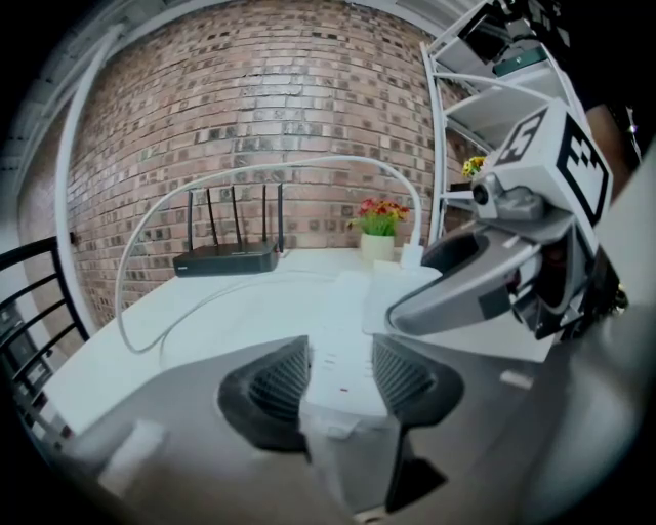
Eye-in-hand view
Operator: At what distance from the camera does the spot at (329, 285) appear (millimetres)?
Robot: 285 mm
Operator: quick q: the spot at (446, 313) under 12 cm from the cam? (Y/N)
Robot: Y
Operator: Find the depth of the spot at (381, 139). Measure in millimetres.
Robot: 506 mm
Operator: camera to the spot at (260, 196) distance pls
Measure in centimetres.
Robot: 49.0 cm
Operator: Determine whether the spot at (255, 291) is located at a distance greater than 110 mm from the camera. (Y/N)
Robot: Y
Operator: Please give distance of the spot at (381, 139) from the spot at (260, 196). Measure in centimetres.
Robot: 51.5 cm
